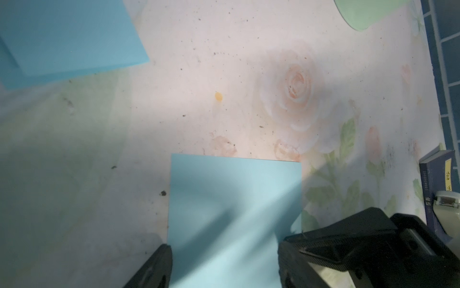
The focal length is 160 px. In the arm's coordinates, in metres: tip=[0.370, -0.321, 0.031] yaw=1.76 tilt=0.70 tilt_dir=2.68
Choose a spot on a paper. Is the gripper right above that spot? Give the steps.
Paper: at (235, 207)
Going straight down, the gripper lands at: (213, 234)
Gap right in the picture: about 0.017 m
Gap up in the picture: about 0.015 m
Picture right, in the arm's axes = (cos(yaw), sin(yaw)) = (cos(1.76), sin(1.76)) = (-0.188, 0.982)
Picture up, in the arm's axes = (-sin(yaw), cos(yaw)) = (-0.982, -0.188)
Move = gap right * picture right + gap up * picture up = 0.017 * (-0.188, 0.982) + 0.015 * (-0.982, -0.188) = (-0.018, 0.014) m
Goal = tip + move = (0.370, -0.321) + (-0.018, 0.014) = (0.352, -0.307) m
Length of the move = sqrt((-0.018)^2 + 0.014^2) = 0.023 m
Lined up (within 0.02 m)? 0.023 >= 0.02, so no
